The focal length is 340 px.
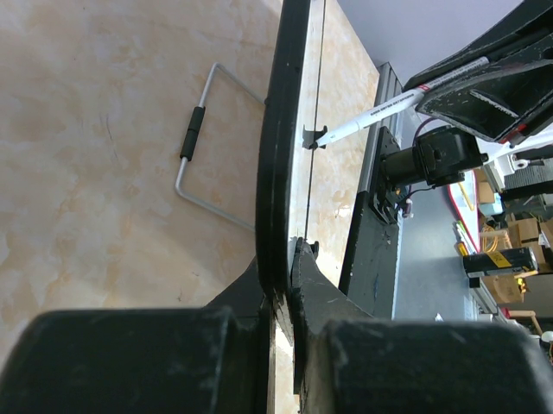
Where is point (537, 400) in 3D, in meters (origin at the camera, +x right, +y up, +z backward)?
(0.022, -0.017, -0.029)

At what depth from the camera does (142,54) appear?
11.01 inches

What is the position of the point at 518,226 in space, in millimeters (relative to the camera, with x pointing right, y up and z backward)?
(2455, -195, -3457)

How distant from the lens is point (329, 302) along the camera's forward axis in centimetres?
8.2

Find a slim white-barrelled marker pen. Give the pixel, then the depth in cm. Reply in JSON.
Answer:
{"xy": [380, 110], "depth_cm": 22.1}

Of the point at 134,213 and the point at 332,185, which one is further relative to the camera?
the point at 332,185

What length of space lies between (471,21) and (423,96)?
590mm

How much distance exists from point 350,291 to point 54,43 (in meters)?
0.39

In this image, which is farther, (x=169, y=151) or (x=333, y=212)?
(x=333, y=212)

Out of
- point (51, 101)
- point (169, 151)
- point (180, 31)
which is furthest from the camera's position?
point (180, 31)

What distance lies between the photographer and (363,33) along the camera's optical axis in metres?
0.72

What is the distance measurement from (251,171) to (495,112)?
21.6 centimetres

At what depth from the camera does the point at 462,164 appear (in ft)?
1.57

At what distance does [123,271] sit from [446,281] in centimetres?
68.6

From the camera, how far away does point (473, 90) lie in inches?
8.60

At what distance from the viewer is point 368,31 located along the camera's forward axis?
0.71 m

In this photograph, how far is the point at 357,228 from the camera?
19.11 inches

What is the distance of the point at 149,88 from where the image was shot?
27.8 cm
